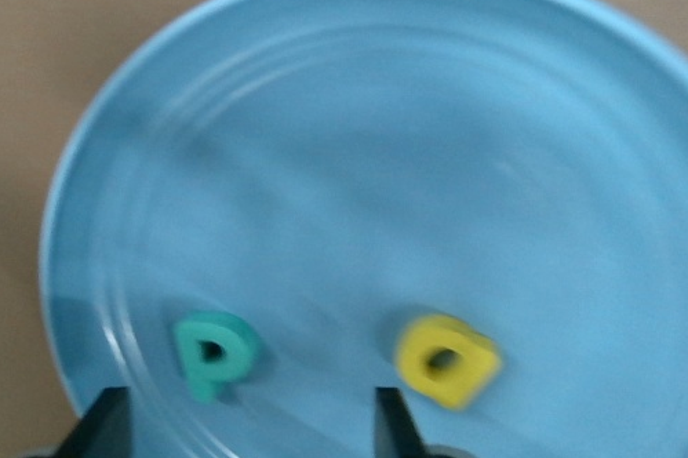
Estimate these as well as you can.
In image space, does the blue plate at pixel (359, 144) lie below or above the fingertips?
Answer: above
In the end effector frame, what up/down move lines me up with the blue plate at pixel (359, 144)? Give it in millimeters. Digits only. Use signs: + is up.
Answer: 80
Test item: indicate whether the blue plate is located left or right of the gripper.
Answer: right
